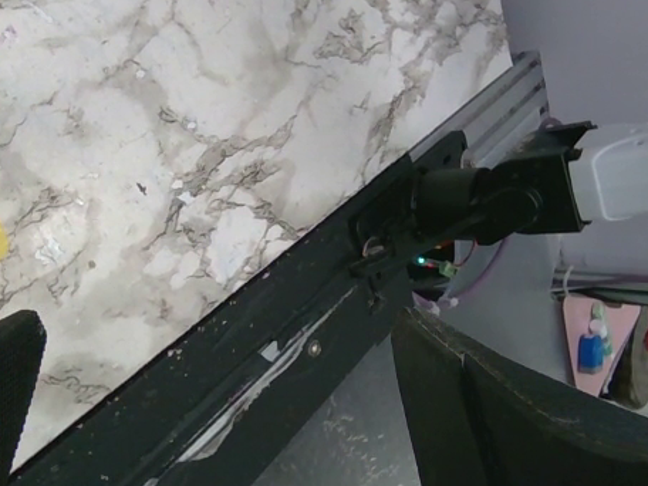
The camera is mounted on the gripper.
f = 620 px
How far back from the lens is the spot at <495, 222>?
496 millimetres.
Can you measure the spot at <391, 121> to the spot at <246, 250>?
202 millimetres.
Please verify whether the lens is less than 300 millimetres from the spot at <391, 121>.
No.
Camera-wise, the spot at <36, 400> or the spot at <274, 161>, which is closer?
The spot at <36, 400>.
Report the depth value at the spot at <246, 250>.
413 millimetres.
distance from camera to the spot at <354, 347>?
508 millimetres.
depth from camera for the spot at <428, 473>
128 millimetres.
